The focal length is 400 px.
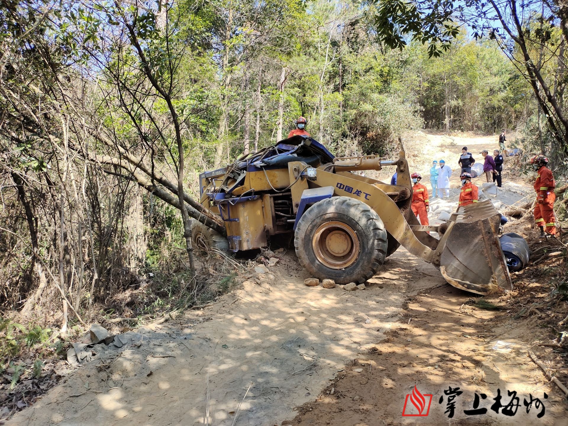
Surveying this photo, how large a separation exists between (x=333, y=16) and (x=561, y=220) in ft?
64.7

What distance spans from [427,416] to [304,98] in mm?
21127

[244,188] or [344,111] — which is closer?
[244,188]

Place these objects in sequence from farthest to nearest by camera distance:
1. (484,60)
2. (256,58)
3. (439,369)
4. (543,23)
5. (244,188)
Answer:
(484,60) > (256,58) > (244,188) > (543,23) > (439,369)

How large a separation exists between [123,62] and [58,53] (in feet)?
2.57

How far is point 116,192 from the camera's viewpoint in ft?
19.3

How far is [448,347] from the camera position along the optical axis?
3850 millimetres

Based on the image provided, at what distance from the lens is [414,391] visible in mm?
3160

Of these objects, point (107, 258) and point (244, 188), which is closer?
point (107, 258)

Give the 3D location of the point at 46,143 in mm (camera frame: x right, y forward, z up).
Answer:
(-2777, 4656, 808)

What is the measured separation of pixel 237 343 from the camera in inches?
172

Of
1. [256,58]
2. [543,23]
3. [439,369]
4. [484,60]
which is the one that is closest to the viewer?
[439,369]

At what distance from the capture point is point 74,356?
3.85 meters

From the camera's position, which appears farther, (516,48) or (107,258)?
(516,48)

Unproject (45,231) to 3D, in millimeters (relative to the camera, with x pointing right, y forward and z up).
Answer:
(-3172, 5293, -242)

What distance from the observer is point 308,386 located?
3434 millimetres

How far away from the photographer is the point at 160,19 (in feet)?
34.1

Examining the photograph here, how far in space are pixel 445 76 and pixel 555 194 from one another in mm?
31482

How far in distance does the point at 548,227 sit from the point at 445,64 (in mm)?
31788

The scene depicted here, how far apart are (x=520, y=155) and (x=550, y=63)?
11.0 meters

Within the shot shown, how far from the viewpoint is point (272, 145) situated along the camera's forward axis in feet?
25.4

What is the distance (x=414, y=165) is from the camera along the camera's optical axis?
23938 mm

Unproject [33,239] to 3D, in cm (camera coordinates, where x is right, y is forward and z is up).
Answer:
(-309, 491, -33)
